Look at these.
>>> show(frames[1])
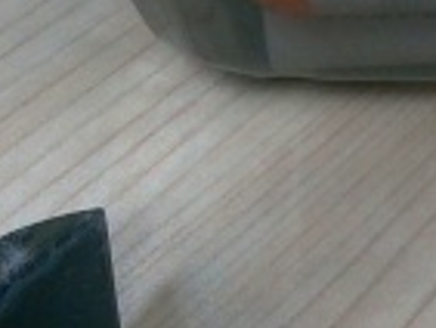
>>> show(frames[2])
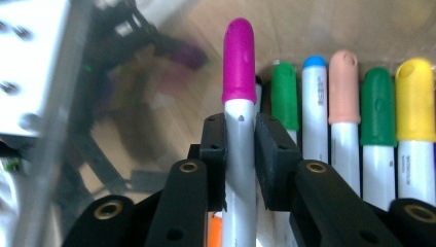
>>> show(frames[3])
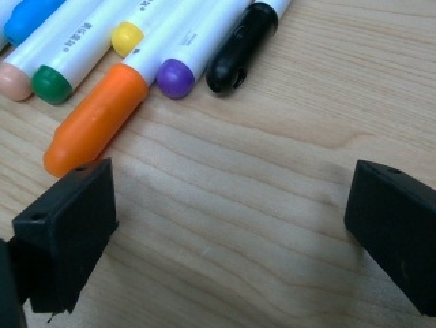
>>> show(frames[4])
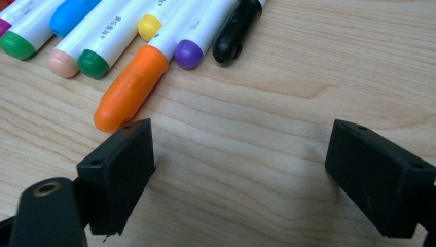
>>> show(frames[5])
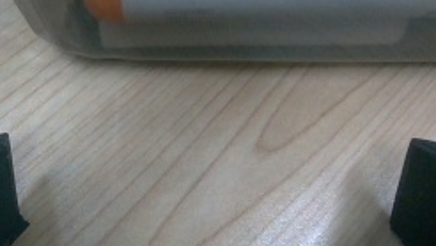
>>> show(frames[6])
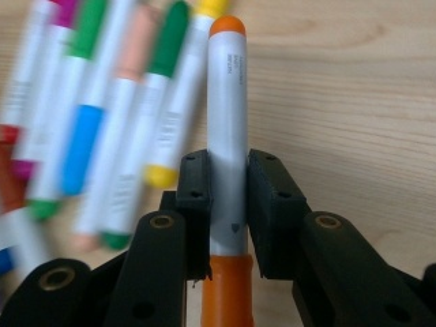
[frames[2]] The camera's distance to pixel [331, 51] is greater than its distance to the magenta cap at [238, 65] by 42 millimeters.
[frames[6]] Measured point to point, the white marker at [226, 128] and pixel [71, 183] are 96 millimeters apart.
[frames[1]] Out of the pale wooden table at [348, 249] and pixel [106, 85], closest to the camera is the pale wooden table at [348, 249].
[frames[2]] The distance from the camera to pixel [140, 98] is 212 millimeters.
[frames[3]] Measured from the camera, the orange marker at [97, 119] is 104 millimeters away.
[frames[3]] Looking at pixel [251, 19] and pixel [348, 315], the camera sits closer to pixel [348, 315].
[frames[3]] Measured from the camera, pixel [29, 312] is 77 millimeters away.
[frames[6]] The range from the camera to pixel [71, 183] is 148 millimeters.
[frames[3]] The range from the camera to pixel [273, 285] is 95 millimeters.
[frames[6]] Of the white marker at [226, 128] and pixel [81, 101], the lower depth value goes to the white marker at [226, 128].
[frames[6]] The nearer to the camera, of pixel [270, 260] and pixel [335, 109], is pixel [270, 260].
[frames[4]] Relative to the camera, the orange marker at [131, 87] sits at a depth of 106 millimeters.
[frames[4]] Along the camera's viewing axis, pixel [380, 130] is 111 millimeters out.
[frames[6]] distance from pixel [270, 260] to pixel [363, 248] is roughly 24 millimeters
